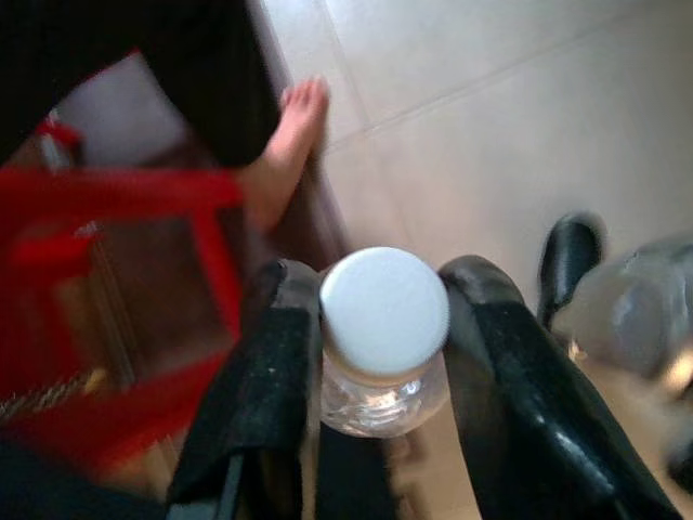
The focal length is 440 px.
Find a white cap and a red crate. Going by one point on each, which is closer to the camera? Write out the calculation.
White cap: at (384, 315), depth ≈ 8.6 cm
Red crate: at (118, 282), depth ≈ 81.4 cm
Depths: 8.6 < 81.4
Answer: white cap
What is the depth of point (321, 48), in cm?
68.0
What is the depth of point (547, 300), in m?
0.58
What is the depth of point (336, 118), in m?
0.68
